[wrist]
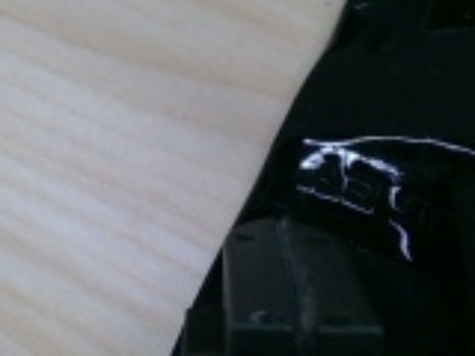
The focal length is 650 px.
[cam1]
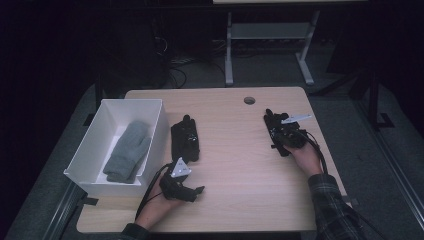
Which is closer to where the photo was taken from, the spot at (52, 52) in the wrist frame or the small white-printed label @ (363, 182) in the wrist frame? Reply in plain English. The nearer to the camera, of the spot at (52, 52) in the wrist frame and the small white-printed label @ (363, 182) in the wrist frame, is the small white-printed label @ (363, 182) in the wrist frame.
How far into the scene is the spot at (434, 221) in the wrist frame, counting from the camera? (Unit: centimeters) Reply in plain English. The estimated depth of the spot at (434, 221) in the wrist frame from the camera is 10.7 centimeters.
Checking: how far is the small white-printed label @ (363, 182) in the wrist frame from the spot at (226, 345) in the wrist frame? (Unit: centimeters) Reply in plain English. Measured in 3D, the distance from the small white-printed label @ (363, 182) in the wrist frame to the spot at (226, 345) in the wrist frame is 4.8 centimeters.
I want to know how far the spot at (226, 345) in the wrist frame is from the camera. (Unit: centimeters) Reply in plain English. The distance from the camera to the spot at (226, 345) in the wrist frame comes out to 7.4 centimeters.
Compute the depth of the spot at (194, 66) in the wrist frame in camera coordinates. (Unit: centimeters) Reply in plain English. The distance from the camera to the spot at (194, 66) in the wrist frame is 14.7 centimeters.
